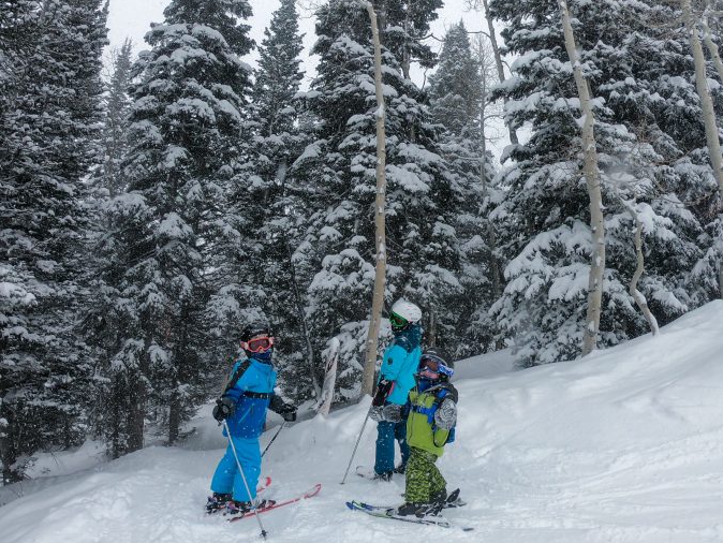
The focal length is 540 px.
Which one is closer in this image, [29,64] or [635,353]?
[635,353]

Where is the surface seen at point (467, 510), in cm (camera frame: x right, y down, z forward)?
(109, 243, 549)

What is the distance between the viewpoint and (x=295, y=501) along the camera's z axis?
19.9 ft

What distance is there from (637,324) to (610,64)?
7.24 metres

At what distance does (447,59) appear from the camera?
28332 millimetres

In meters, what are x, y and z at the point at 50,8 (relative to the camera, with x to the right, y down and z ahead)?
(-8.57, -7.31, 15.33)

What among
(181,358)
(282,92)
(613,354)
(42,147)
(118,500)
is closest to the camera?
(118,500)

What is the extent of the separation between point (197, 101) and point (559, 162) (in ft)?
36.2

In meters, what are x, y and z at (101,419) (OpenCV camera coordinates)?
(-11.09, 6.30, 23.91)

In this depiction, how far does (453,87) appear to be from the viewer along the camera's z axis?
90.7 ft

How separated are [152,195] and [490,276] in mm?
14082

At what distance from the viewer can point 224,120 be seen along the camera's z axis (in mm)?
17968

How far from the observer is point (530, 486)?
238 inches

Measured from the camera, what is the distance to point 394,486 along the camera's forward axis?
6906 mm

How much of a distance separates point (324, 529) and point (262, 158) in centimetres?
1829

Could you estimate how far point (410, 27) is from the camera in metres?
17.6

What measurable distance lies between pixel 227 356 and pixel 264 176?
24.0ft

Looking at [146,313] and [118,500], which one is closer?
[118,500]

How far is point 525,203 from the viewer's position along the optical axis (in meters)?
14.6

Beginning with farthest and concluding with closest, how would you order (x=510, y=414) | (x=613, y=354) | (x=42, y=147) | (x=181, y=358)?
(x=181, y=358) > (x=42, y=147) > (x=613, y=354) > (x=510, y=414)

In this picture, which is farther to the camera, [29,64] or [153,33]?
[153,33]

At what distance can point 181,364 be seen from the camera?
62.3ft

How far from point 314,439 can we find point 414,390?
17.1ft
